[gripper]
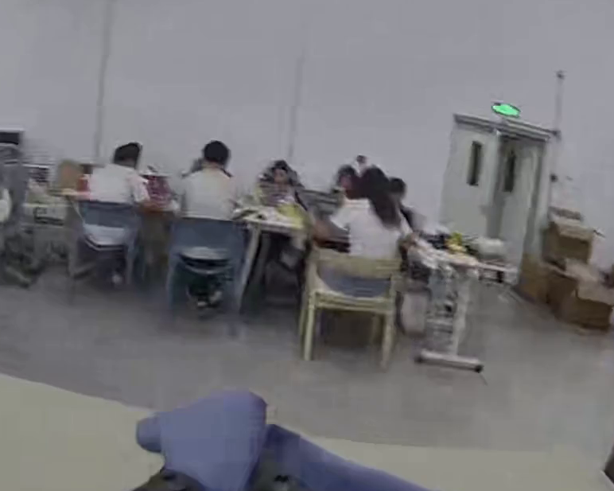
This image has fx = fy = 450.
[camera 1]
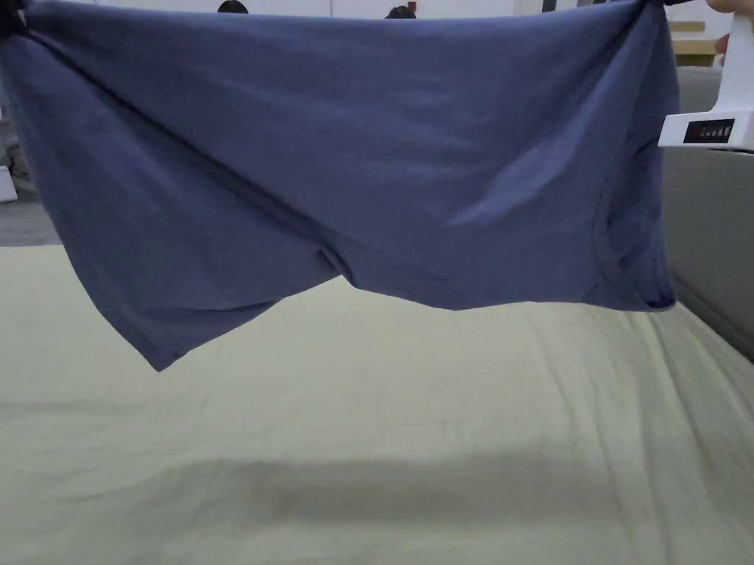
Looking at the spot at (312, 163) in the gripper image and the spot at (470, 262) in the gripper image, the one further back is the spot at (312, 163) in the gripper image.
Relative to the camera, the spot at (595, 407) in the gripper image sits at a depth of 2.63 m.
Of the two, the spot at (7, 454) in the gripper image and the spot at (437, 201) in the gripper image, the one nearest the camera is the spot at (7, 454) in the gripper image.
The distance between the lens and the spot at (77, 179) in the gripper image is 3.67 m.
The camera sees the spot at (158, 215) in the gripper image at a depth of 3.16 m.
